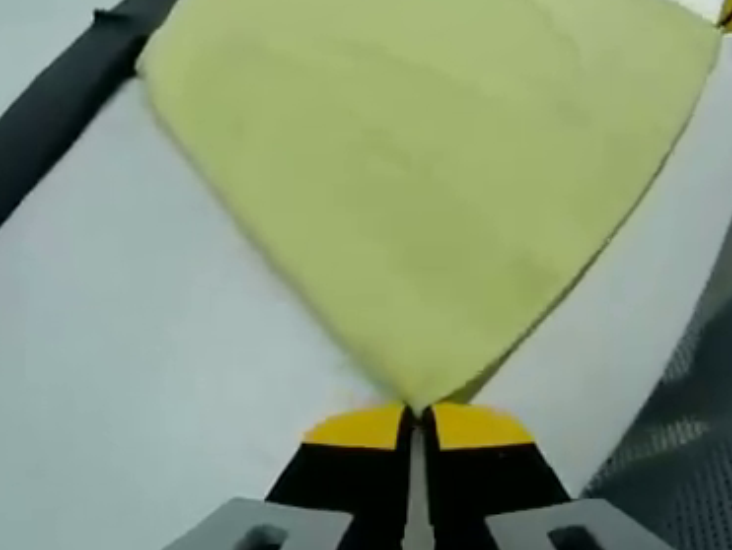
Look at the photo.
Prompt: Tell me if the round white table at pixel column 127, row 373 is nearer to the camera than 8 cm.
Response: nope

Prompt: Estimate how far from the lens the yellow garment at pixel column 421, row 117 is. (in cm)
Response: 18.0 cm

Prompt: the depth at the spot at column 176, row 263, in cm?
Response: 16.3 cm

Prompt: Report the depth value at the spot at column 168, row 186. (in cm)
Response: 17.9 cm

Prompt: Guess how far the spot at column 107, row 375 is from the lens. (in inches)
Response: 5.7 in

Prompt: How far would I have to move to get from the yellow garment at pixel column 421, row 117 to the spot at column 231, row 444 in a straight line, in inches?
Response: 6.2 in

